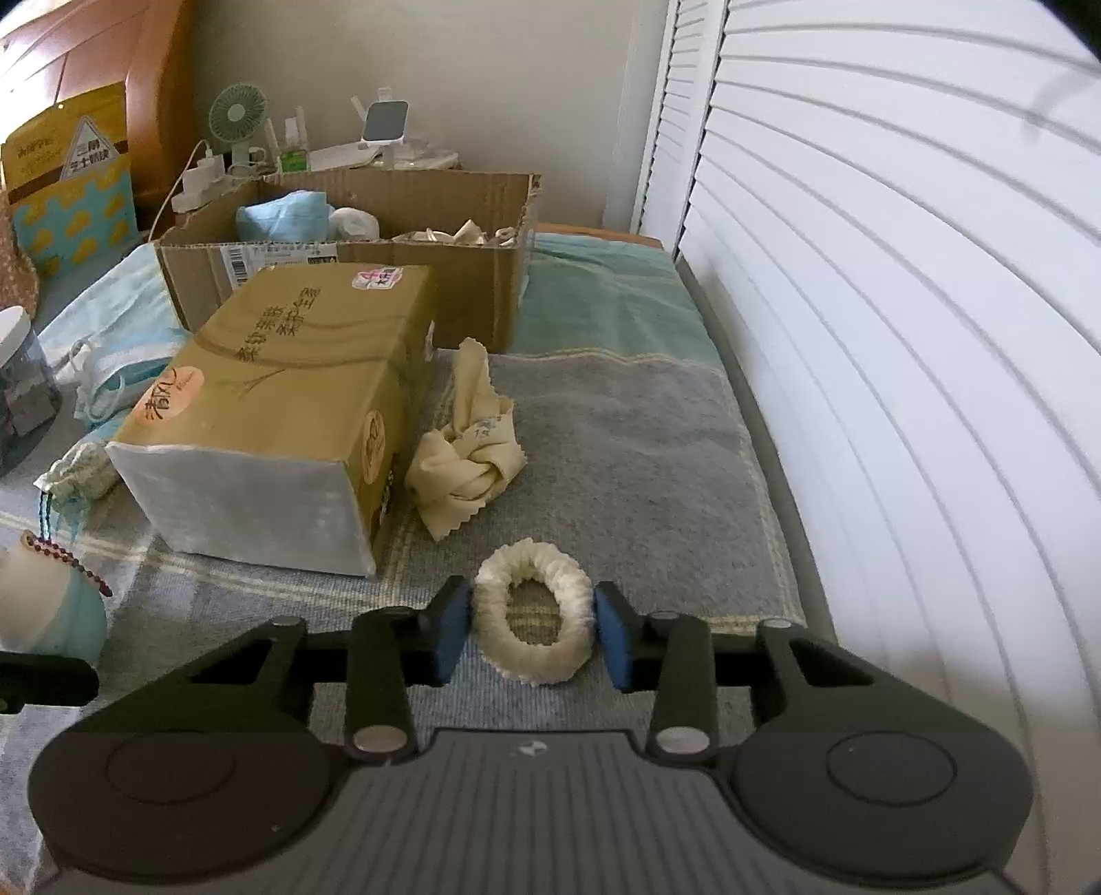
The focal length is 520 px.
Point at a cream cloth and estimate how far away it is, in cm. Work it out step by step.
Pixel: (468, 461)
Endpoints: (431, 430), (522, 467)
Span in the image = sqrt((522 - 431)**2 + (467 - 430)**2) = 98 px
Physical span ~ 3.7 cm
Depth = focal length * physical span / span in the image = 520 * 3.7 / 98 = 19.6 cm
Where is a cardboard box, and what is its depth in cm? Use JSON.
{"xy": [269, 449], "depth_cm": 13.3}
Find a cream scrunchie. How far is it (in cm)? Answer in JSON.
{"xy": [533, 663], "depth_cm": 14.5}
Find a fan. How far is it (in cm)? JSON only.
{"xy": [239, 113], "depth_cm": 55.6}
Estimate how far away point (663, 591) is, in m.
0.18
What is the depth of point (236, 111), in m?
0.55
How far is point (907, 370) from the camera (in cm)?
14.8
